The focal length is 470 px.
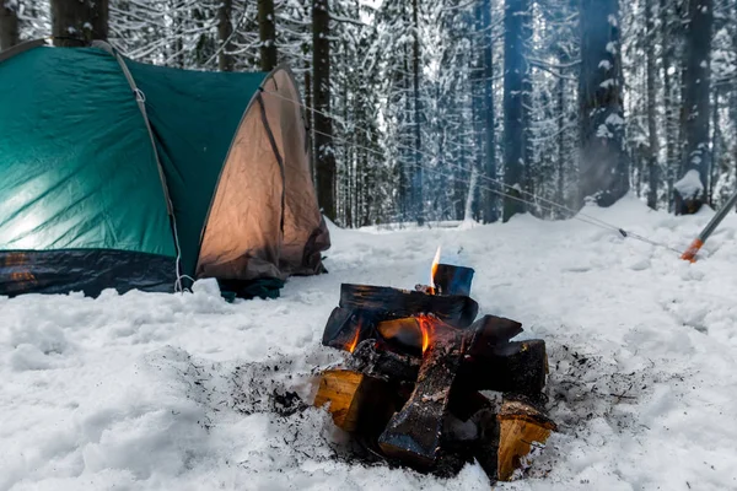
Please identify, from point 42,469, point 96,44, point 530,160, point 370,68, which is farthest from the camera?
point 530,160

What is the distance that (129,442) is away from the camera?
167cm

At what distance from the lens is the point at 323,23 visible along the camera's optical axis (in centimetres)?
1042

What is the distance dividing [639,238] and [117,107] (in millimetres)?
5583

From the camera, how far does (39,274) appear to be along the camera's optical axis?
4.24m

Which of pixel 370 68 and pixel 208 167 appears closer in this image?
pixel 208 167

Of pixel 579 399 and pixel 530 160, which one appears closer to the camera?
pixel 579 399

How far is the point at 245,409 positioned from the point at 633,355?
2156 millimetres

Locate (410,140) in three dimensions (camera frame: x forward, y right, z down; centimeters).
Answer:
(2425, 218, -540)

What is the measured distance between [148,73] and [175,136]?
89 centimetres

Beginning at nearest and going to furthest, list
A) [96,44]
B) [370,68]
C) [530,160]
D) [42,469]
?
[42,469] < [96,44] < [370,68] < [530,160]

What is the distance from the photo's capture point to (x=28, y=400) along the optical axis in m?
2.12

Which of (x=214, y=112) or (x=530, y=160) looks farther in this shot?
(x=530, y=160)

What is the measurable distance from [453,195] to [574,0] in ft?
71.2

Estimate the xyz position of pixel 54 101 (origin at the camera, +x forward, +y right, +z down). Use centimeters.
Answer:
(474, -315, -145)

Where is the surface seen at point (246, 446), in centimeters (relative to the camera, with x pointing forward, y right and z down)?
(185, -48, 79)

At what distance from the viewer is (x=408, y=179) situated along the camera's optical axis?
100.0ft

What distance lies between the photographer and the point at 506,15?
10125 mm

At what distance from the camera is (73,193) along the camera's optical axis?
176 inches

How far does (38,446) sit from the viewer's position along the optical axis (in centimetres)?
171

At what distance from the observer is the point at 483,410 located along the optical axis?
2189mm

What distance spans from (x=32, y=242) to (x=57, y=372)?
99.8 inches

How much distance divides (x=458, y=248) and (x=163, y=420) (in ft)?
16.7
